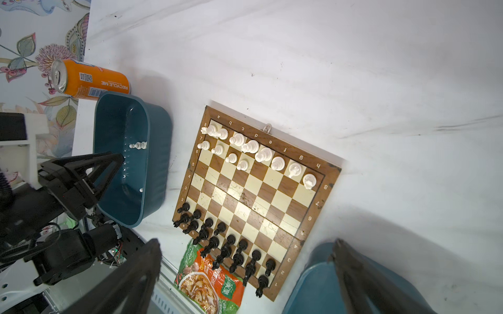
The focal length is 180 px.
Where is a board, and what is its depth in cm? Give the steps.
Pixel: (264, 205)
Edges: (185, 175), (308, 235)
Apparent size = sqrt((308 - 185)**2 + (235 - 175)**2) = 137 px
Actual size ~ 23.9 cm
Distance = focal length * actual size / apparent size = 180 * 23.9 / 137 = 31.4 cm
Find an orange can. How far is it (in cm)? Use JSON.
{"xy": [81, 80], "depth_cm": 32.2}
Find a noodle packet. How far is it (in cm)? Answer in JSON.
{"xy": [213, 288], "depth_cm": 34.7}
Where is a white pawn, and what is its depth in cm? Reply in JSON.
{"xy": [231, 158], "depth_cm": 29.5}
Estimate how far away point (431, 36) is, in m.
0.207
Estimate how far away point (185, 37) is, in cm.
34.4
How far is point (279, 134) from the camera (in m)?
0.285
